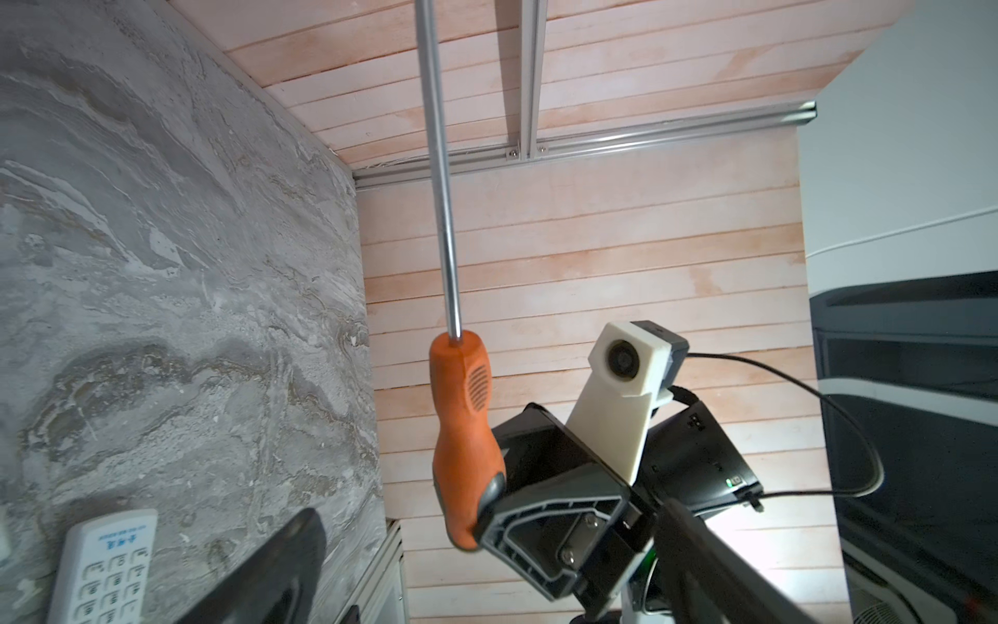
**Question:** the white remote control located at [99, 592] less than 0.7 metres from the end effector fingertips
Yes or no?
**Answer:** Yes

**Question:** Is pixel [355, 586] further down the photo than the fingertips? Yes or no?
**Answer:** Yes.

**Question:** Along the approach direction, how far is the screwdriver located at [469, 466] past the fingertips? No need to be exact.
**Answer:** 4 centimetres.

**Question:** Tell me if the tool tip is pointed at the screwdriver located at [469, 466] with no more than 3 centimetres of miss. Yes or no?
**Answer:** Yes

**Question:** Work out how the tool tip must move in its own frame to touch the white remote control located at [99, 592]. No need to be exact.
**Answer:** 26 centimetres left, 17 centimetres down and 7 centimetres forward.

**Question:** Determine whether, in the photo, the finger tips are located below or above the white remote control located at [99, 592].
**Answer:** Above.

